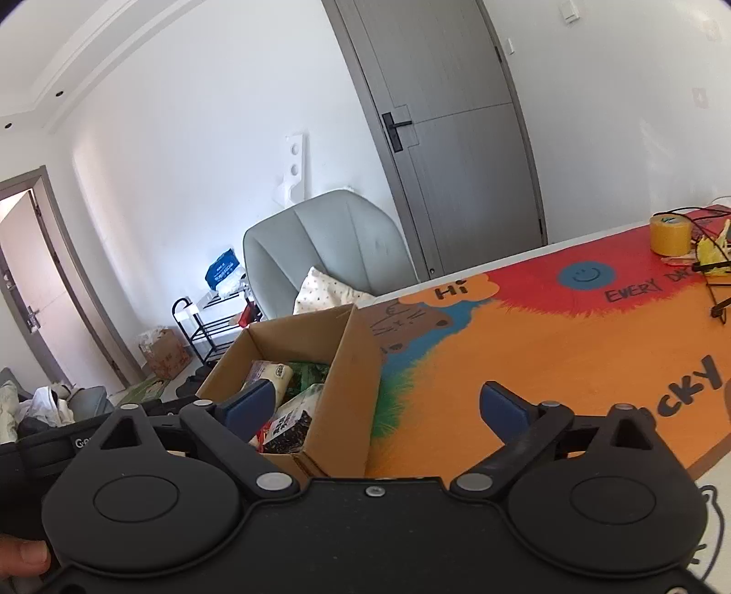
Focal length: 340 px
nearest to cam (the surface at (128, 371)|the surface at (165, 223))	the surface at (165, 223)
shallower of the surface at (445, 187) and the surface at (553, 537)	the surface at (553, 537)
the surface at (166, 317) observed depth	2.30 meters
